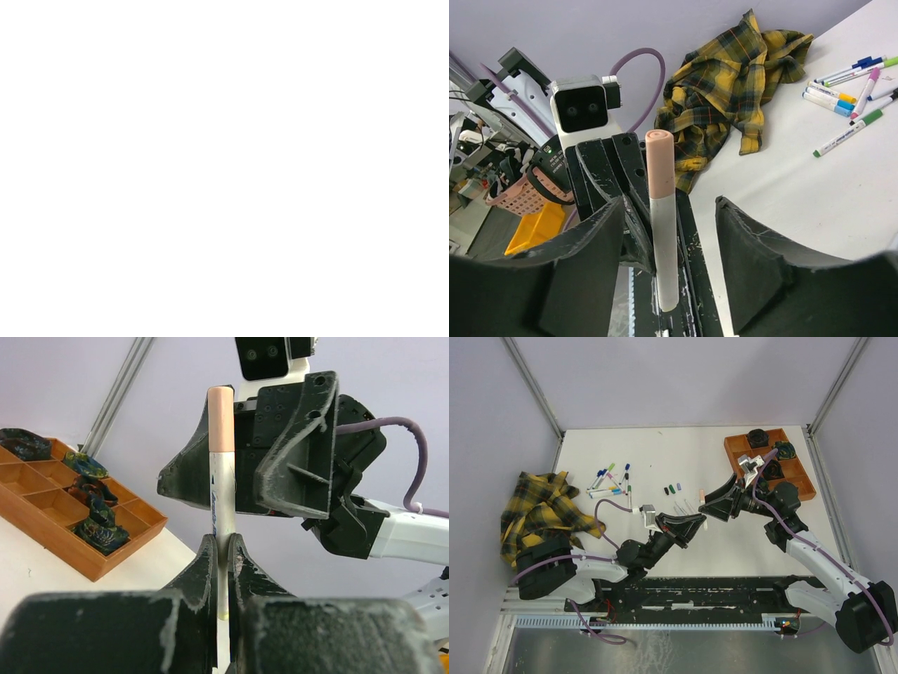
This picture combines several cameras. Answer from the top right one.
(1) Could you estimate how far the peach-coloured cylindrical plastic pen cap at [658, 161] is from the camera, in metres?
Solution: approx. 0.115 metres
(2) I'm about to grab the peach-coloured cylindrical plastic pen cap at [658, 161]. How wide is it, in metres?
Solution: approx. 0.011 metres
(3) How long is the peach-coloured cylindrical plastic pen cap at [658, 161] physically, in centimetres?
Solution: approx. 3.1 centimetres
